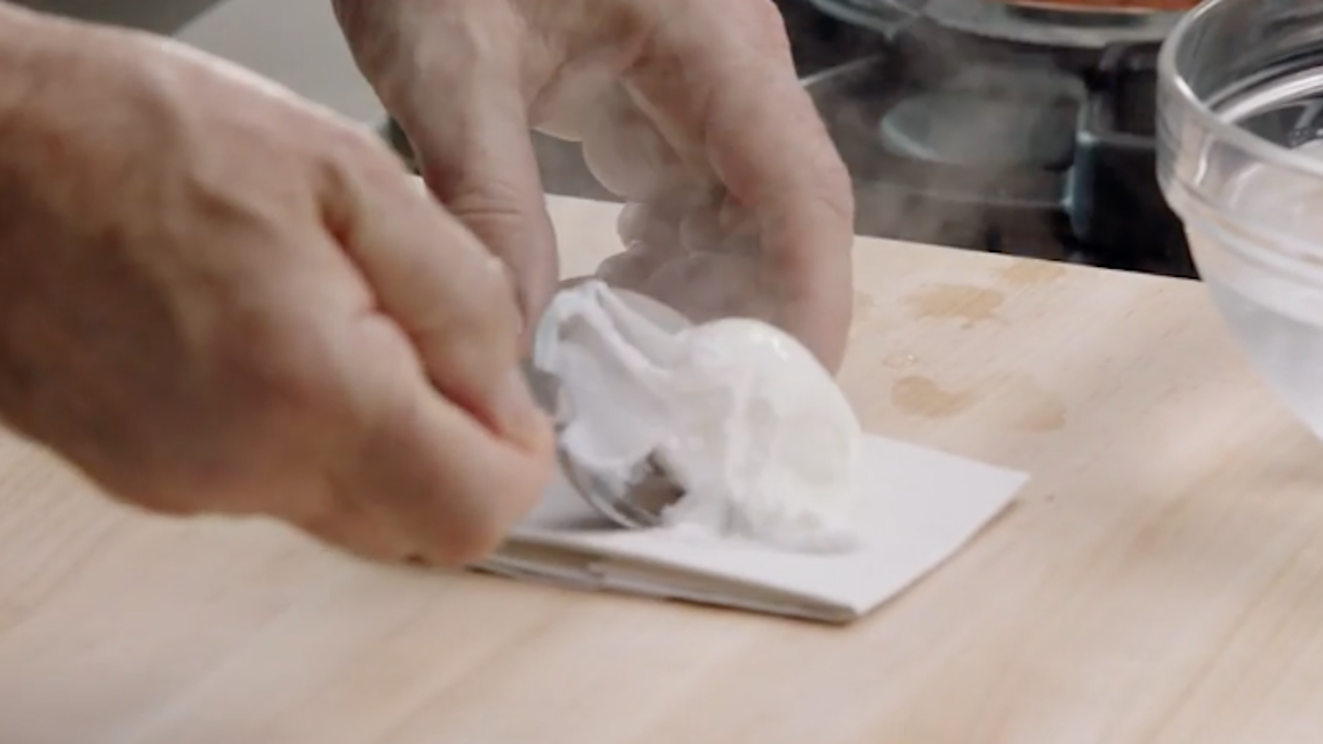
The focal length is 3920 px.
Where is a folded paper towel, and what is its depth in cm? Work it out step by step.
Location: (734, 472)
Opposite edges: (536, 368), (960, 546)
Size in the image = sqrt((960 - 536)^2 + (546 - 368)^2) = 460 px
Physical size: about 10.9 cm
Distance = focal length * physical size / size in the image = 3920 * 10.9 / 460 = 92.9 cm
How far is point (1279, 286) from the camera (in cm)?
95.6
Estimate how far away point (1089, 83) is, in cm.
121.8
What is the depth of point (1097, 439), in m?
0.994
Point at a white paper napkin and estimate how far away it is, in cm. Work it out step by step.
Location: (761, 574)
Opposite edges: (487, 571), (1018, 492)
Size in the image = sqrt((1018 - 487)^2 + (571 - 492)^2) = 537 px
Physical size: about 12.6 cm
Distance = focal length * physical size / size in the image = 3920 * 12.6 / 537 = 92.0 cm
